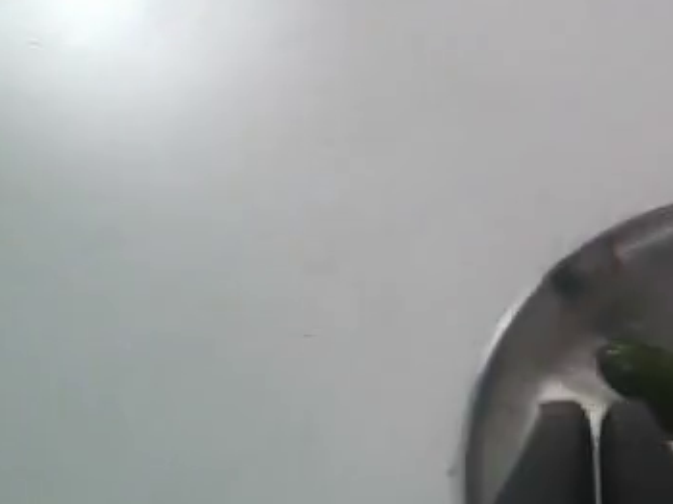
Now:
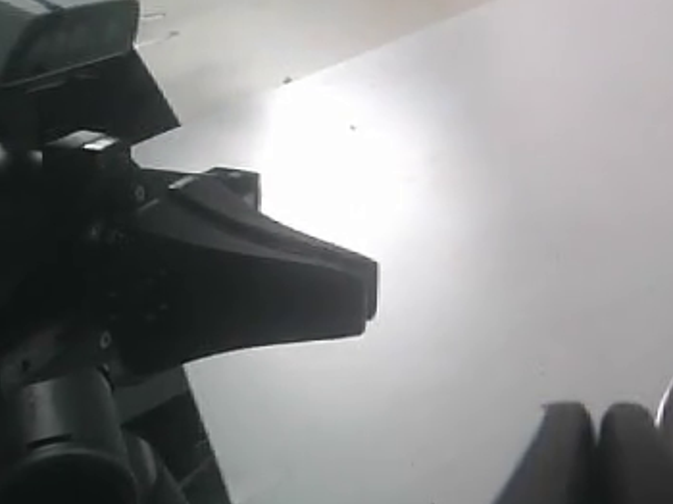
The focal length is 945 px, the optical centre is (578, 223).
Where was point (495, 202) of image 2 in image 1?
[244, 48]
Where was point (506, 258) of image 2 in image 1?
[260, 143]
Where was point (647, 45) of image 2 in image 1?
out of view
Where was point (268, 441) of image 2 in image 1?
out of view
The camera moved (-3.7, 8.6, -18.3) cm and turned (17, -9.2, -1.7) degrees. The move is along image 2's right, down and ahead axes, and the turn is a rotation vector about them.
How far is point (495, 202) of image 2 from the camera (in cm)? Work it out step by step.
In image 1: (244, 48)
Lens distortion: small
Without the rotation = (244, 48) rotated by (-17, 9.2, 1.7) degrees = (411, 326)
Disparity in y = 326 - 202 = 124 px
Pixels from centre = 326 - 223 = 103 px
Depth = (focal length * move down - pixels from centre * move ahead) / disparity = (945 * 8.6 - 103 * (-18.3)) / 124 = (8127 - (-1884.9)) / 124 = 10011.9 / 124 = 80.7 cm
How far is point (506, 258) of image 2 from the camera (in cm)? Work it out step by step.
In image 1: (260, 143)
Lens distortion: small
Without the rotation = (260, 143) rotated by (-17, 9.2, 1.7) degrees = (417, 418)
Disparity in y = 418 - 258 = 160 px
Pixels from centre = 418 - 223 = 195 px
Depth = (focal length * move down - pixels from centre * move ahead) / disparity = (945 * 8.6 - 195 * (-18.3)) / 160 = (8127 - (-3568.5)) / 160 = 11695.5 / 160 = 73.1 cm
